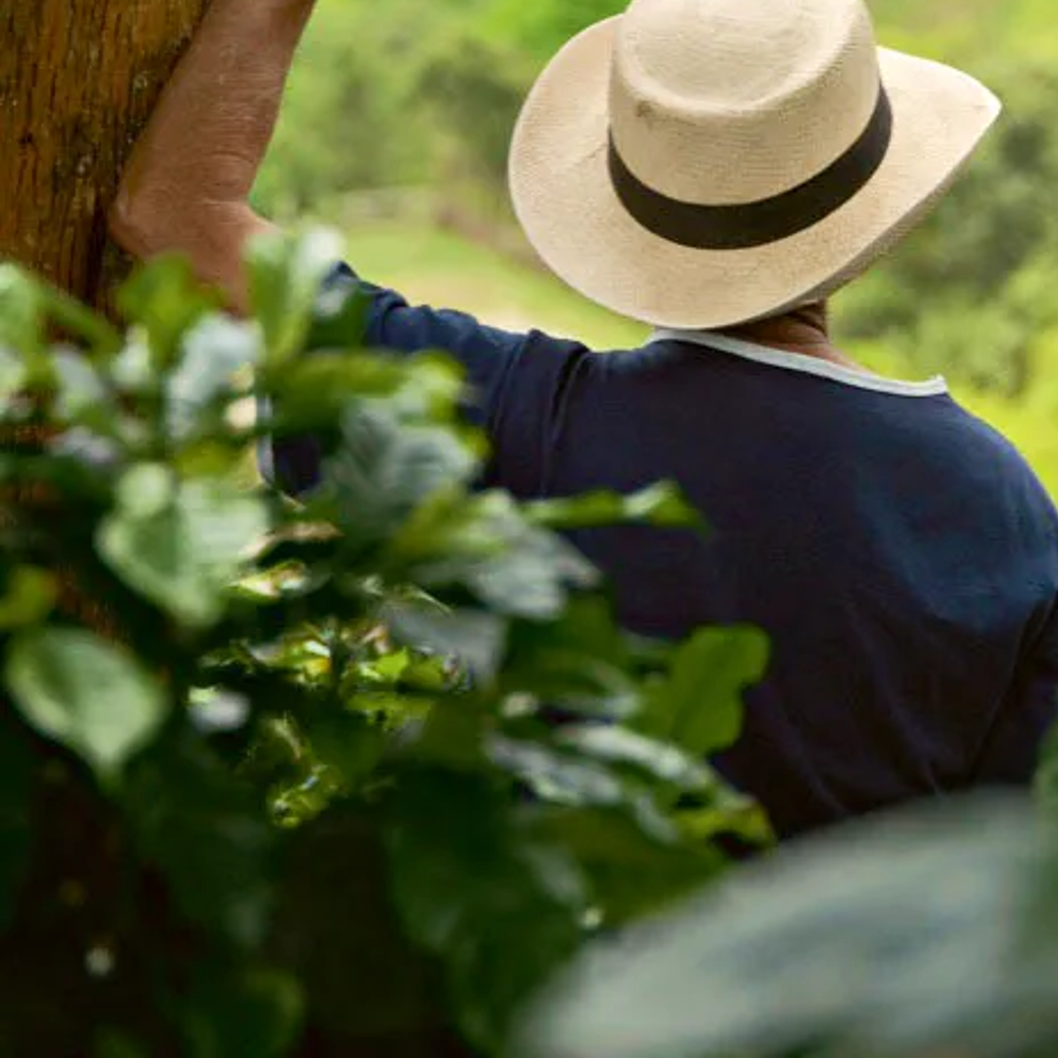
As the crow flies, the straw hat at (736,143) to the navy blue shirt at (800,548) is 0.29 metres.
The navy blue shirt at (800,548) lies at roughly 2.72 metres from the camera.
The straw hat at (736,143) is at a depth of 2.83 metres.
